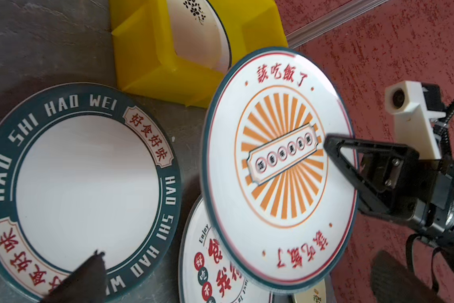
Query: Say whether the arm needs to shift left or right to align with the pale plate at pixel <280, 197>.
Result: right
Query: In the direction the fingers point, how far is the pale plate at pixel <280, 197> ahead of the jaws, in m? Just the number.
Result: 0.105
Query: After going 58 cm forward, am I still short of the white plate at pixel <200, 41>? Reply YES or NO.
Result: NO
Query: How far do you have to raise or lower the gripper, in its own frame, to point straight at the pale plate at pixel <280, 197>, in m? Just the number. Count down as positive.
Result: 0.069
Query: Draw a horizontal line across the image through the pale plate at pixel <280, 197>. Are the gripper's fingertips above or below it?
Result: below
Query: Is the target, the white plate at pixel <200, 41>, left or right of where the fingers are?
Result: left
